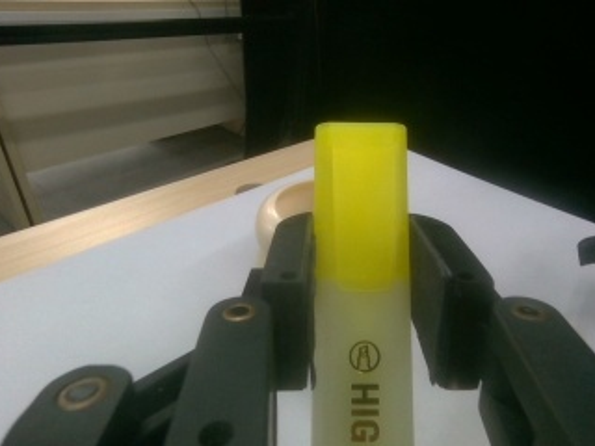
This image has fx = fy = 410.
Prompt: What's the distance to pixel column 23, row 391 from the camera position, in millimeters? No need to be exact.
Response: 261 millimetres

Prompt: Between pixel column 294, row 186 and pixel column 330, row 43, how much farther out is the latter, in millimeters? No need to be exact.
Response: 1011 millimetres

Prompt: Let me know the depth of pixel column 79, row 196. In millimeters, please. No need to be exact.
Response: 1688 millimetres

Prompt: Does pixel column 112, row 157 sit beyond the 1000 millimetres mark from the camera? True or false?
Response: true

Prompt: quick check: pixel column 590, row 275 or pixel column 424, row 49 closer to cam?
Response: pixel column 590, row 275

